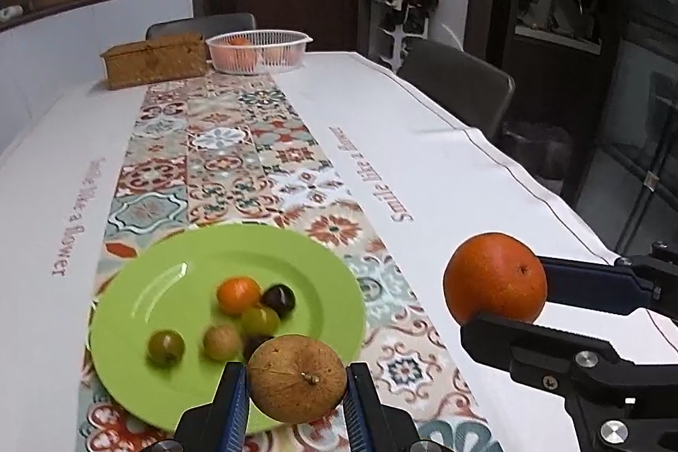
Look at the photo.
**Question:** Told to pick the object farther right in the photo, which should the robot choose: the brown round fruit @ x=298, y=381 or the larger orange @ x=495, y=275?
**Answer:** the larger orange

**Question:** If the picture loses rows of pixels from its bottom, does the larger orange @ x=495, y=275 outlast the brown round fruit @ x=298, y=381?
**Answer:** yes

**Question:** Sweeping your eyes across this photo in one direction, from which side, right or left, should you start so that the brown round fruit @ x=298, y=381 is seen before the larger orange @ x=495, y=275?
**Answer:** left

